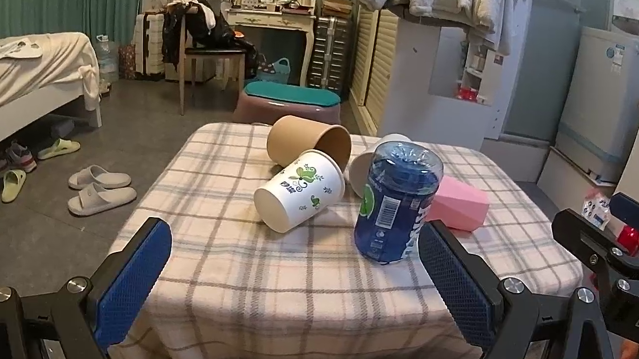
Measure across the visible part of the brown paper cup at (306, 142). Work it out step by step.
Actual size ≈ 11.5 cm
Edges: (267, 140), (351, 145)
Size in the image = sqrt((351 - 267)^2 + (145 - 140)^2) = 84 px
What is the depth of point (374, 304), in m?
0.23
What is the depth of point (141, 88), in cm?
242.7
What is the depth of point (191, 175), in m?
0.39
